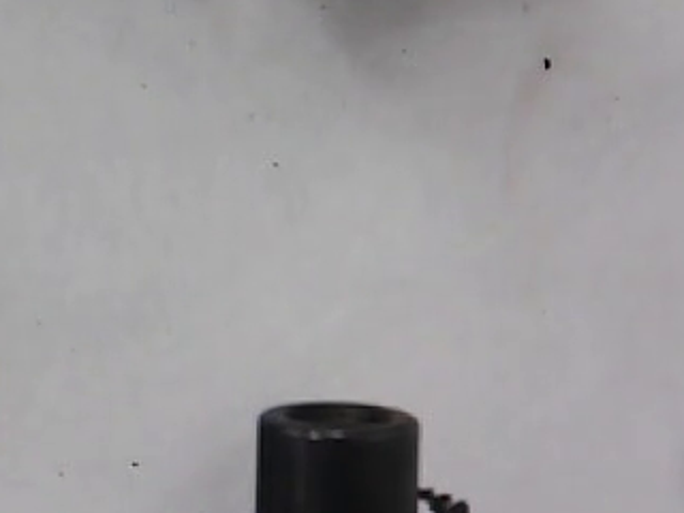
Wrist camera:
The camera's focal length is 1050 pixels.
1. Tell me the distance from the viewpoint to the spot at pixel (272, 437).
10.9 cm
2. Tell me the distance from the viewpoint to the black sleeve at (336, 475).
10.4 cm
3. Tell me the distance from the viewpoint to the spot at pixel (33, 300).
34.5 cm
4. Tell me the distance from the viewpoint to the spot at pixel (99, 447).
33.8 cm
5. Tell me the distance from the viewpoint to the spot at pixel (92, 191).
35.0 cm
